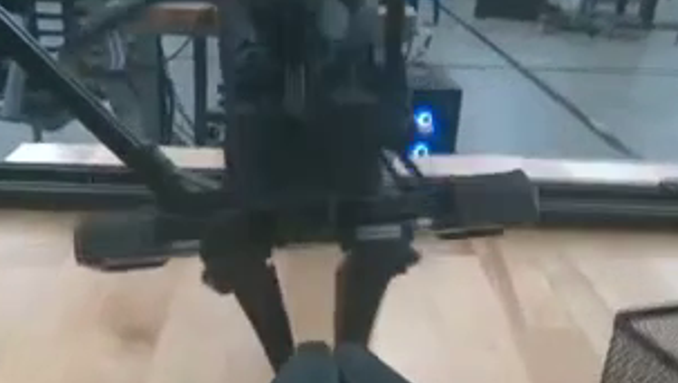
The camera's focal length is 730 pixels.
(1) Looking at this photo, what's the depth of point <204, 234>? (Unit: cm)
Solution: about 28.6cm
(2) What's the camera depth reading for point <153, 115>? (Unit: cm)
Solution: about 200.6cm
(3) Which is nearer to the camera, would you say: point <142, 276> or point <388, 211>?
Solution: point <388, 211>
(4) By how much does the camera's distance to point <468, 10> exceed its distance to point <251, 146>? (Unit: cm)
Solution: about 478.1cm
